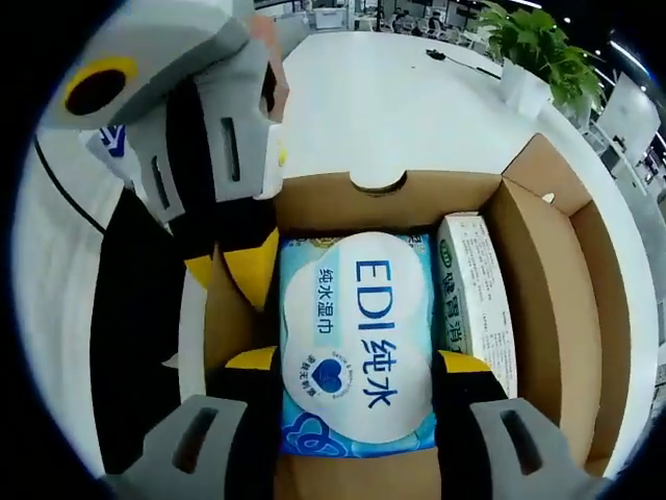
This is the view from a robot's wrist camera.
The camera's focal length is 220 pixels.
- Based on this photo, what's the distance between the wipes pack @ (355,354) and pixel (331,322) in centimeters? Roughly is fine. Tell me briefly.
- ~2 centimetres
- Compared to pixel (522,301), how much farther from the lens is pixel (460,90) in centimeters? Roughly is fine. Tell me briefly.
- About 28 centimetres.
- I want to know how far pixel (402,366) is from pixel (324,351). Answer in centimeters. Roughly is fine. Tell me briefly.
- About 4 centimetres, straight-line.
